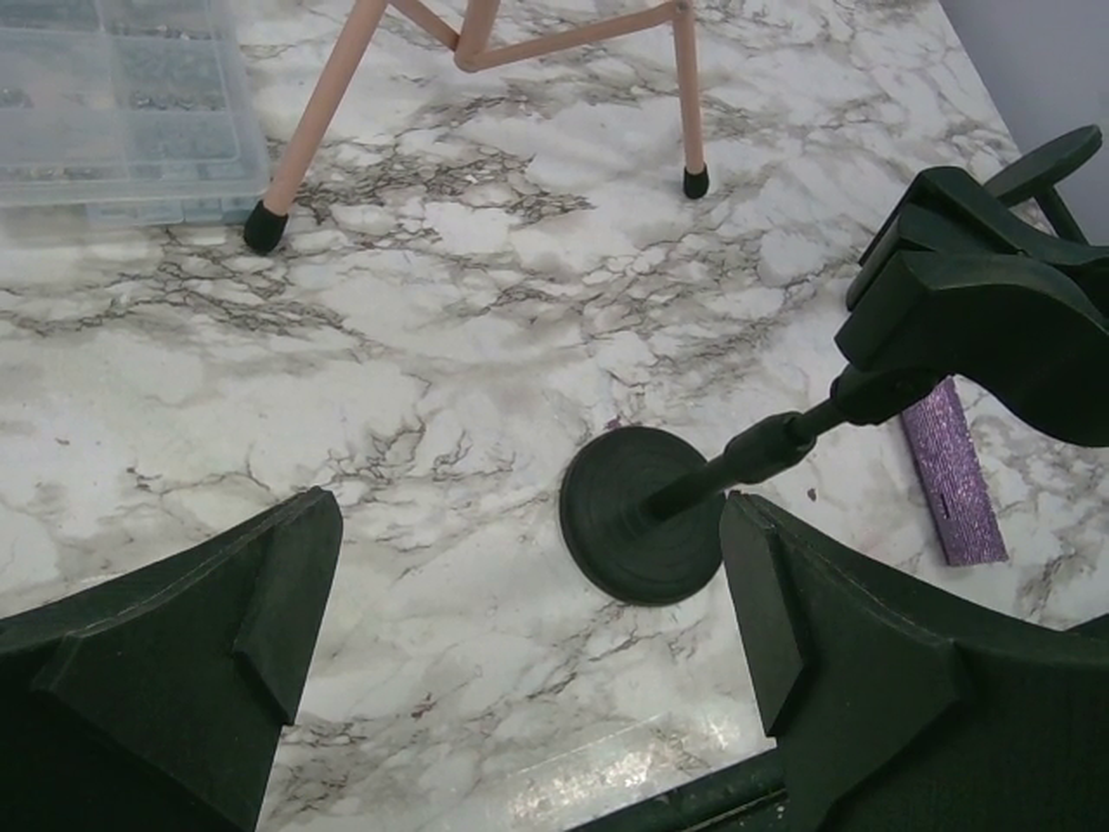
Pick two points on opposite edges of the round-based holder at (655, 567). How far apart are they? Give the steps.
Actual size ≈ 10.7 cm
Edges: (642, 427), (642, 604)
Size in the image = 604 − 427 = 177 px
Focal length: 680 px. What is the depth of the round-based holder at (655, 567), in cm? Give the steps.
Depth = focal length × actual size ÷ size in the image = 680 × 10.7 ÷ 177 = 41.1 cm
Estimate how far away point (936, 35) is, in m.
0.770
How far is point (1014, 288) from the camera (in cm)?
17.2
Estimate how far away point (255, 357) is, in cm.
37.1
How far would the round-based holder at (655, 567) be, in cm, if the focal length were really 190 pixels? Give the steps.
Depth = focal length × actual size ÷ size in the image = 190 × 10.7 ÷ 177 = 11.5 cm
